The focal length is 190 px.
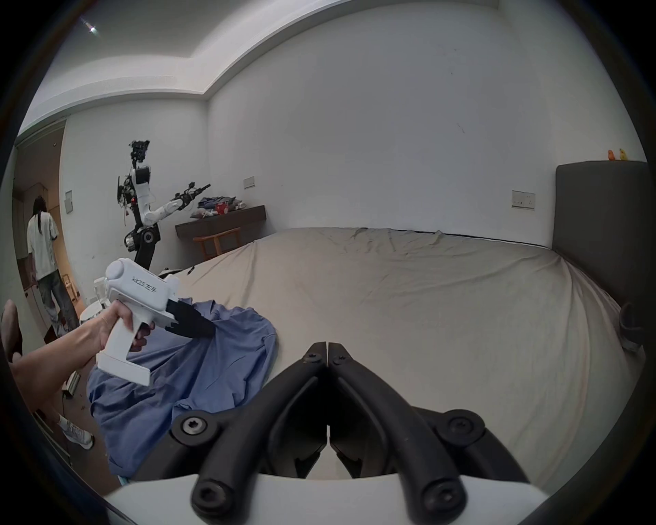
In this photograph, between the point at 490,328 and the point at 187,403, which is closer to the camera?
the point at 187,403

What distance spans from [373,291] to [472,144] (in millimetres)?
1056

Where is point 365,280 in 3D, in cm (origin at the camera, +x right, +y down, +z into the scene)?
(11.5, 5.3, 59.6)

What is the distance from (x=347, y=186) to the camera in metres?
1.268

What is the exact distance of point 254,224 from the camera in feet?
6.161

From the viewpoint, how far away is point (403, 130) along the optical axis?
94.6 centimetres

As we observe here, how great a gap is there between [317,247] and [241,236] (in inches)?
42.92

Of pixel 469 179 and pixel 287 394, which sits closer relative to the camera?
pixel 287 394

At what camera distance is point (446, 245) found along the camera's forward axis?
32.89 inches

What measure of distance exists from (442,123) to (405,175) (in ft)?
1.367

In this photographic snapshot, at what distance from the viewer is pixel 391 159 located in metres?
1.058

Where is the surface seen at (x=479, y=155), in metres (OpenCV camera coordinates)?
(0.864, -0.616, 0.771)

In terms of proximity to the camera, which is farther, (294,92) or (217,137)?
(217,137)

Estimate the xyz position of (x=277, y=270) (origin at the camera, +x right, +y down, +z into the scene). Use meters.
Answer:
(-0.198, 0.030, 0.746)

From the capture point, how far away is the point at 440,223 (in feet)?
3.430

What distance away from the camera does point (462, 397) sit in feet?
0.634

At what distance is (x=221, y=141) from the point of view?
174.9 centimetres

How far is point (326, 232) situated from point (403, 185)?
592mm

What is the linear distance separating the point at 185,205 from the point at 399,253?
1.515 m

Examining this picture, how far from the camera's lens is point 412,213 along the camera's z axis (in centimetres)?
111.6

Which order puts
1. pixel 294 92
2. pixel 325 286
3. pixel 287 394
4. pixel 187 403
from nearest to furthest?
1. pixel 287 394
2. pixel 187 403
3. pixel 325 286
4. pixel 294 92

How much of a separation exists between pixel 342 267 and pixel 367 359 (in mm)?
433

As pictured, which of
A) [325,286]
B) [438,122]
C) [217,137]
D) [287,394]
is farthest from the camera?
[217,137]
